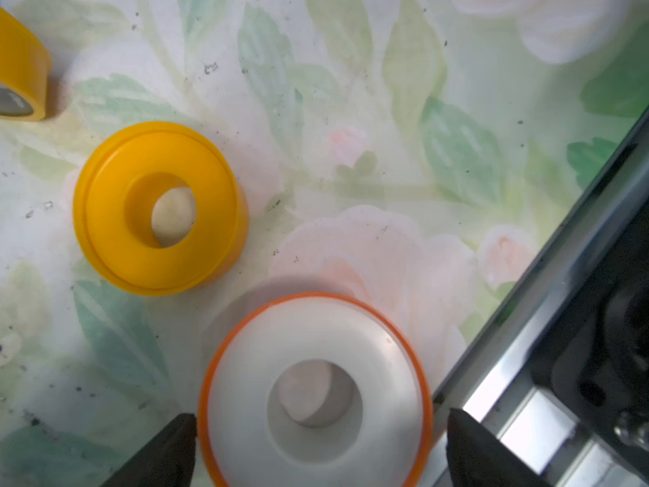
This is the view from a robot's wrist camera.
Aligning with the yellow roll located at [159, 207]. Lateral correction? Vertical correction (centimetres)? Roughly is fine. Write numbers in words.
seven centimetres to the left, six centimetres up
Which way should the end effector shift to line up with the aluminium rail located at [570, 261], left or right?
right
Based on the wrist camera, what up or down move of the end effector aligns it with the aluminium rail located at [570, 261] (centimetres)? Roughly is fine. Write numbers in words.
four centimetres up
